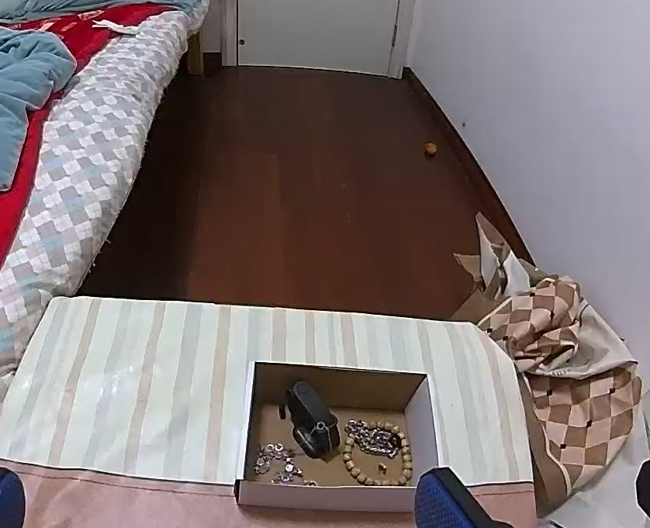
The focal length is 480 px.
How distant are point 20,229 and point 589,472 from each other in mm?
1011

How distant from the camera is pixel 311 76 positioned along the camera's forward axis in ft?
7.43

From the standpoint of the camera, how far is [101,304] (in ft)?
1.73

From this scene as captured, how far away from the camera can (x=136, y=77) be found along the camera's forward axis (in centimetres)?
100.3

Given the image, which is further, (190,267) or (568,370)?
(190,267)

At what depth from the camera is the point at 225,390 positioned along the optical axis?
47.3 cm

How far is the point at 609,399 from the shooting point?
78.3 cm

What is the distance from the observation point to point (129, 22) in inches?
49.47

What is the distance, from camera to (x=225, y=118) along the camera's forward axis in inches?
71.74

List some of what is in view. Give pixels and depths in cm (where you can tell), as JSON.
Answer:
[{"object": "darker beaded strand", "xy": [372, 438]}, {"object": "black watch", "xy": [307, 417], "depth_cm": 42.4}, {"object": "striped cloth", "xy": [135, 379], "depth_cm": 46.3}, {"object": "open cardboard box", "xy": [333, 491], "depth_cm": 35.6}, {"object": "checkered cloth", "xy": [554, 370], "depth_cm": 84.4}]

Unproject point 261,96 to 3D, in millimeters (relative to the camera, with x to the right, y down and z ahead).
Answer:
(-253, -747, 2013)

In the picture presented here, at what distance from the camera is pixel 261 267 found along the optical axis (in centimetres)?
124.1

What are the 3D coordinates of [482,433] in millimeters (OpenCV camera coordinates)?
(183, 179, 487)

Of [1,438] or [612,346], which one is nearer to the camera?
[1,438]

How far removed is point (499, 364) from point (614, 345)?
1.587 feet

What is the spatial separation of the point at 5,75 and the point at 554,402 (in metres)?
1.22

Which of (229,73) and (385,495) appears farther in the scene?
(229,73)

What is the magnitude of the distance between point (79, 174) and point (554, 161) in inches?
46.28
